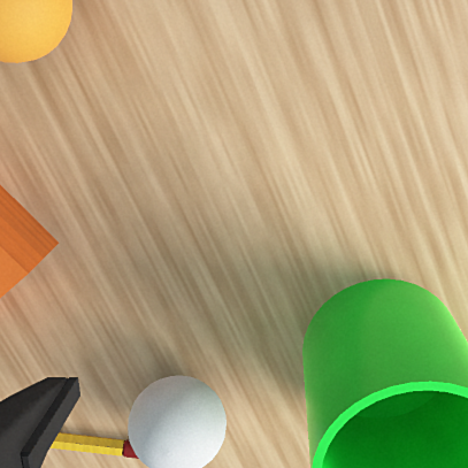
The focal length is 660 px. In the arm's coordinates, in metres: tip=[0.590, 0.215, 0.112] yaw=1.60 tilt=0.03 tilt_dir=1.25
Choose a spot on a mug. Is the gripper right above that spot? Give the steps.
Mug: pixel (412, 440)
Spot straight below the gripper: (288, 190)
Offset right in the image: about 0.049 m
Offset up in the image: about -0.098 m
Image right, in the arm's axes = (cos(yaw), sin(yaw)) = (cos(1.60), sin(1.60)) = (-0.029, 1.000)
Image up, in the arm's axes = (-sin(yaw), cos(yaw)) = (-1.000, -0.029)
Move = offset right * image right + offset up * image up = 0.049 * (-0.029, 1.000) + (-0.098) * (-1.000, -0.029) = (0.097, 0.052) m
Target = tip + move = (0.590, 0.215) + (0.097, 0.052) = (0.687, 0.267) m
Length of the move = sqrt(0.097^2 + 0.052^2) = 0.110 m
Lined up (within 0.02 m)? 0.110 >= 0.02, so no
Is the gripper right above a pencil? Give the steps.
Pencil: pixel (60, 443)
Spot straight below the gripper: (288, 190)
Offset right in the image: about -0.101 m
Offset up in the image: about -0.109 m
Image right, in the arm's axes = (cos(yaw), sin(yaw)) = (cos(1.60), sin(1.60)) = (-0.029, 1.000)
Image up, in the arm's axes = (-sin(yaw), cos(yaw)) = (-1.000, -0.029)
Move = offset right * image right + offset up * image up = -0.101 * (-0.029, 1.000) + (-0.109) * (-1.000, -0.029) = (0.112, -0.098) m
Target = tip + move = (0.590, 0.215) + (0.112, -0.098) = (0.702, 0.117) m
Length of the move = sqrt(0.112^2 + (-0.098)^2) = 0.149 m
Lined up (within 0.02 m)? 0.149 >= 0.02, so no
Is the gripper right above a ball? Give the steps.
Ball: pixel (177, 424)
Spot straight below the gripper: (288, 190)
Offset right in the image: about -0.043 m
Offset up in the image: about -0.081 m
Image right, in the arm's axes = (cos(yaw), sin(yaw)) = (cos(1.60), sin(1.60)) = (-0.029, 1.000)
Image up, in the arm's axes = (-sin(yaw), cos(yaw)) = (-1.000, -0.029)
Move = offset right * image right + offset up * image up = -0.043 * (-0.029, 1.000) + (-0.081) * (-1.000, -0.029) = (0.082, -0.041) m
Target = tip + move = (0.590, 0.215) + (0.082, -0.041) = (0.672, 0.174) m
Length of the move = sqrt(0.082^2 + (-0.041)^2) = 0.092 m
Lined up (within 0.02 m)? 0.092 >= 0.02, so no
